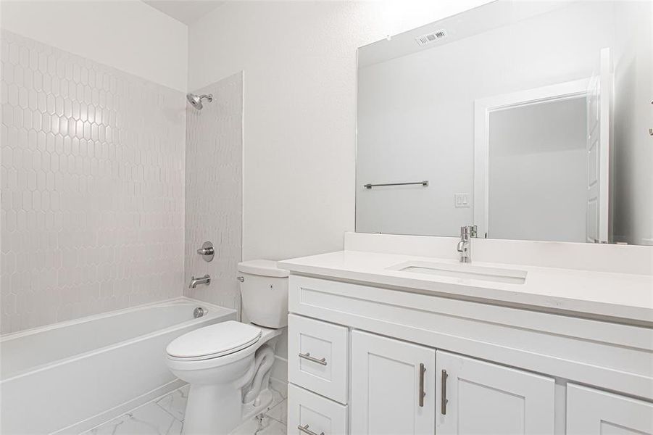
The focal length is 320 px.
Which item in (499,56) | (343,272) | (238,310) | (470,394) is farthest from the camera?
(238,310)

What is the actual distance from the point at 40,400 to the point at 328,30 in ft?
7.28

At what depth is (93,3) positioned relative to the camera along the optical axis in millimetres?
2025

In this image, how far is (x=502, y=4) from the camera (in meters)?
1.28

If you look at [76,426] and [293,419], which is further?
[76,426]

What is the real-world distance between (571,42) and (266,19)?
5.48ft

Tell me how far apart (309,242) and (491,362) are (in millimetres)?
1159

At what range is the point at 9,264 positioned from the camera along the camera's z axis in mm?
1734

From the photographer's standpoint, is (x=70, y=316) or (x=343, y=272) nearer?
(x=343, y=272)

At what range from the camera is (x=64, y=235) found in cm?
193

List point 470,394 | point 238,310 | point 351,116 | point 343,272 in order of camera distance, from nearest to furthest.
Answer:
point 470,394 < point 343,272 < point 351,116 < point 238,310

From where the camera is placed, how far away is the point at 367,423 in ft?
3.40

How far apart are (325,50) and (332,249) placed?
1.09 m

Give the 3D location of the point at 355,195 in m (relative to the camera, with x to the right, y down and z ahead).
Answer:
(0.15, -0.11, 1.66)

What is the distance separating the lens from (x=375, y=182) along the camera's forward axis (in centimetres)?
159

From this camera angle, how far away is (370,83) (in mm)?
1612

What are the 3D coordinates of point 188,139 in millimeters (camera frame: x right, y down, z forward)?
(-1100, -619, 2566)

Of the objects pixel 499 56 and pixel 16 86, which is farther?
pixel 16 86

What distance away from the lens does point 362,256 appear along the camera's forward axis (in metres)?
1.44

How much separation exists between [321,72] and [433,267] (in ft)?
3.96

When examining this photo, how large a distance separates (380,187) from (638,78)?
0.96m

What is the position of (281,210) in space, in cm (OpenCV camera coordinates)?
(-28, -4, 198)

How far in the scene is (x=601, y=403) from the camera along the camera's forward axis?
697 mm
